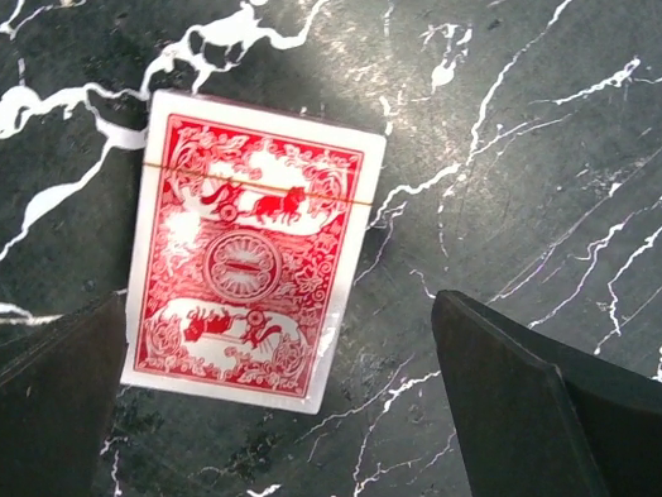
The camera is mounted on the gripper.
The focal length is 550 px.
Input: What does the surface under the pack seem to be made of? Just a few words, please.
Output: Dark marble or a marble-look material
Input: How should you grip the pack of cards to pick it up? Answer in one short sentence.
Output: Close the jaws gently on its opposite long sides so the pack isn't crushed.
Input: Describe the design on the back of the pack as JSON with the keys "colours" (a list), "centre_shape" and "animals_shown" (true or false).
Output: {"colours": ["red", "white"], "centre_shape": "circle", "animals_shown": true}
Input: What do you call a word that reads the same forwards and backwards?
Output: A palindrome
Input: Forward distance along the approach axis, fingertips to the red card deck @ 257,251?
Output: 17 millimeters.
